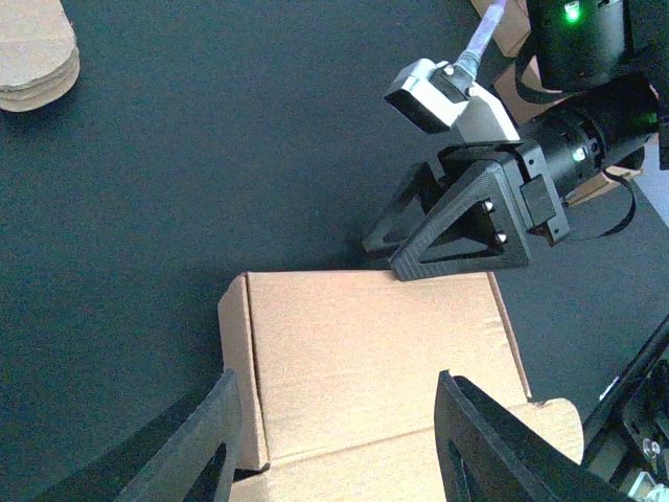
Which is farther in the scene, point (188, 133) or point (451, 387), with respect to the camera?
point (188, 133)

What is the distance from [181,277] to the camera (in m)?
0.25

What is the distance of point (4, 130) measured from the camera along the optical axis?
236 mm

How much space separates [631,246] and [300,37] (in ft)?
1.53

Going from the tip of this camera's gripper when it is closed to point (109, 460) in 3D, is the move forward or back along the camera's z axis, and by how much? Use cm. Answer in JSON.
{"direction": "back", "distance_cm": 4.0}

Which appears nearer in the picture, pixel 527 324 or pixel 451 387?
pixel 451 387

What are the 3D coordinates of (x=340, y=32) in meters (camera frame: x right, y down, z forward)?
(0.005, -0.228, 0.420)

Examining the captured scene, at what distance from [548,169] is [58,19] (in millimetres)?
319

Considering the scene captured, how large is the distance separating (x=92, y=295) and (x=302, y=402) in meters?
0.13

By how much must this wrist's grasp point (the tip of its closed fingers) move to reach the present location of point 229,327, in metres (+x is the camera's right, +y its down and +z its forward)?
(-0.058, 0.007, 0.126)

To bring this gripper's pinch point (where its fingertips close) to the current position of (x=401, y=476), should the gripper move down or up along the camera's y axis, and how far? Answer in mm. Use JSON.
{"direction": "down", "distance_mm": 78}

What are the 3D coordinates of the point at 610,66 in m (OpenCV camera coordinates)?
(0.155, -0.106, 0.229)

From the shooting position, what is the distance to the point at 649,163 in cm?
60.2

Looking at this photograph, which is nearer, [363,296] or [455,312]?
[363,296]

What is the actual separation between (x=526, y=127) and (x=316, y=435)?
0.730 feet

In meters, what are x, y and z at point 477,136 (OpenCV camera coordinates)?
(0.088, -0.073, 0.255)

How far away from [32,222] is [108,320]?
0.226 ft

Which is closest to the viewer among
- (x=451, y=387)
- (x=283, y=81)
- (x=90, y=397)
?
(x=451, y=387)

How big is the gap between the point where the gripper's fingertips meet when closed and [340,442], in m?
0.12

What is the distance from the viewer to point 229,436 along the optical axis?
0.284 feet

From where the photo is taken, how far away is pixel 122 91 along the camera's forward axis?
280mm

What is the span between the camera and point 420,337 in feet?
0.80

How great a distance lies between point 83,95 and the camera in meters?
0.27

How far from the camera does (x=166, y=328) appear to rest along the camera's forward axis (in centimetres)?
23.1

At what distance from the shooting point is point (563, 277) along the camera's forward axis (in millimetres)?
420

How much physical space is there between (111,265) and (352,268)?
6.23 inches

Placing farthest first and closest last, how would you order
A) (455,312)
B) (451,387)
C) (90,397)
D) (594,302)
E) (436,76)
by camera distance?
(594,302) → (455,312) → (436,76) → (90,397) → (451,387)
